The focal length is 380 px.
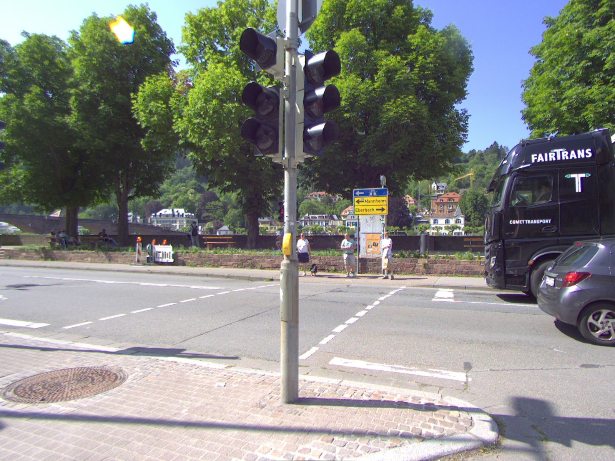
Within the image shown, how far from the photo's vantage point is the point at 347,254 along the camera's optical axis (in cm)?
1550

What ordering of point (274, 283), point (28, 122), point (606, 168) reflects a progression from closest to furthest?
point (606, 168) → point (274, 283) → point (28, 122)

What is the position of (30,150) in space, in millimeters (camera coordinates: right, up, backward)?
(-19836, 5498, -27417)

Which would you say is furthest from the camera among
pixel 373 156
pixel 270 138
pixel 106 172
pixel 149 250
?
pixel 106 172

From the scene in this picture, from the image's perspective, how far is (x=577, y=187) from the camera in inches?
340

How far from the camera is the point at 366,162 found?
888 inches

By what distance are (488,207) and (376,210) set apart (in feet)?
22.2

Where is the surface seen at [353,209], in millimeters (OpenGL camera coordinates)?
(2017, 883, -16768)

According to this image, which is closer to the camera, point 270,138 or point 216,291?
point 270,138

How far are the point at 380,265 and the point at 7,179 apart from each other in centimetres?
3181

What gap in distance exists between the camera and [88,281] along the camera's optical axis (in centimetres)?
1183

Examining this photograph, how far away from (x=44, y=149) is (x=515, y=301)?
3278cm

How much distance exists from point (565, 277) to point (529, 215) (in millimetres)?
3920

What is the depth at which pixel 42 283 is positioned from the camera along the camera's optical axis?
1142 centimetres

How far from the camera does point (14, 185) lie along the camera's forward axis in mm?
29283

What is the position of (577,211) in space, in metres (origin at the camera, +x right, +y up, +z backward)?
(6.23, 0.42, -8.66)

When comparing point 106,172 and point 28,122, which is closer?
point 28,122

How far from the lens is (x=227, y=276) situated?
14.7m

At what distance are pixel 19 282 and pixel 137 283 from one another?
398 centimetres

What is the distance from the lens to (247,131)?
126 inches

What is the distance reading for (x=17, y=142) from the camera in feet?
76.2

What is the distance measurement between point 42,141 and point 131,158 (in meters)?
5.50

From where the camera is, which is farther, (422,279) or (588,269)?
(422,279)
